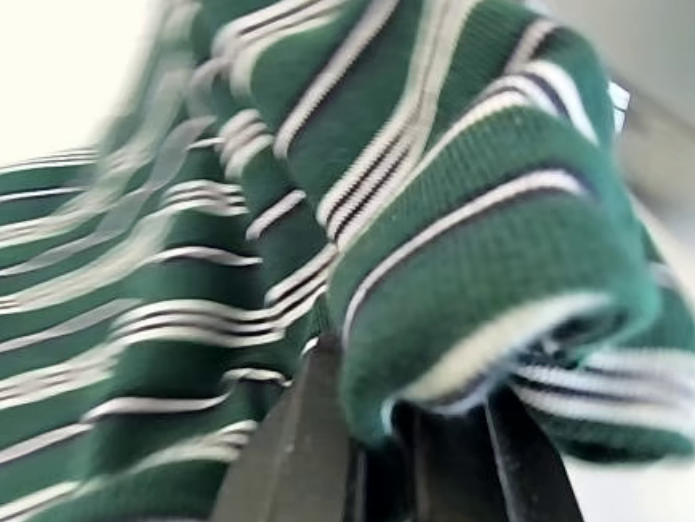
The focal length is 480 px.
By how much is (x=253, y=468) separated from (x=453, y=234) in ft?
0.123

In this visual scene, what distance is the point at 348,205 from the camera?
9.0 cm

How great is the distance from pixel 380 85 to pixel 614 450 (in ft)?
0.234

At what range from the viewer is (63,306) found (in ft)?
0.527

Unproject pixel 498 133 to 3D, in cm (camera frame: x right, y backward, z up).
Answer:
(1.9, -6.2, 1.6)

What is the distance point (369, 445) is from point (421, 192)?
3.3 centimetres

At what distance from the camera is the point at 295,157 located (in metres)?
0.101

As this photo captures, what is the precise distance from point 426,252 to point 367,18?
58mm

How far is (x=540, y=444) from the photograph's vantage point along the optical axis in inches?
2.25

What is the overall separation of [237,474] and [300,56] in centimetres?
8.1

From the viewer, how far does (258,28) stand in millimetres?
109

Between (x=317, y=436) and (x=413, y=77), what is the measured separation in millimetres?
63

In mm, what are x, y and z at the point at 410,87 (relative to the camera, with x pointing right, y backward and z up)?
(11, -88, 31)

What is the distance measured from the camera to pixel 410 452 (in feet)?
0.191

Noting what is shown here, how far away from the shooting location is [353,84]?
0.095 meters

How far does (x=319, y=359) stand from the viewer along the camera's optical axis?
67 millimetres

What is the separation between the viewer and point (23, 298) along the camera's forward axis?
17.2 centimetres

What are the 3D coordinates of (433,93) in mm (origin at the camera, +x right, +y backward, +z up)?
(15, -84, 28)
